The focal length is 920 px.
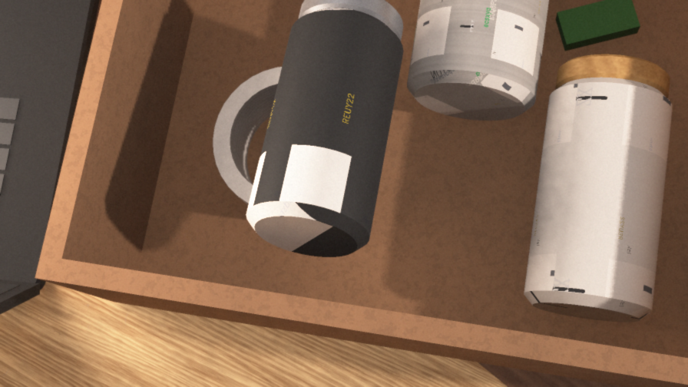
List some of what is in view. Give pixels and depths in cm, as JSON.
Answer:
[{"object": "jar", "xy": [329, 128], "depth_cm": 50.7}, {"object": "block", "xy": [597, 23], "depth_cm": 62.3}]

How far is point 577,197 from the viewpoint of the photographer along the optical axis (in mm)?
538

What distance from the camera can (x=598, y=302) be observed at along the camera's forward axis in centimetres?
52.2

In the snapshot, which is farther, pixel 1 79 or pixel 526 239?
pixel 1 79

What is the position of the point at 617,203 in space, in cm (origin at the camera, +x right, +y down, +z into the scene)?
(15.8, 0.6, 53.1)

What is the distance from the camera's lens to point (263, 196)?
0.50 meters

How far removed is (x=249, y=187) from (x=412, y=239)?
0.12 m

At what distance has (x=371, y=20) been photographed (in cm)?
53.9

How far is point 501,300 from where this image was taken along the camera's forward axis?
60.1 centimetres

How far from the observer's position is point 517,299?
60.0 cm

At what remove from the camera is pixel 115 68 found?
56.0cm

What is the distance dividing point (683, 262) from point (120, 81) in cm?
37.5

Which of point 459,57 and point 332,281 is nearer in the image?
point 459,57

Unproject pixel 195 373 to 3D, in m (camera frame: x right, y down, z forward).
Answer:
(-0.101, 0.122, 0.622)

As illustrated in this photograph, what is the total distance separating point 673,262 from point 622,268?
0.283 feet

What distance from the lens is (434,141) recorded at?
0.63m

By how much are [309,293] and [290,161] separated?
0.15 meters

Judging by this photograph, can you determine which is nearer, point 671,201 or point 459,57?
point 459,57
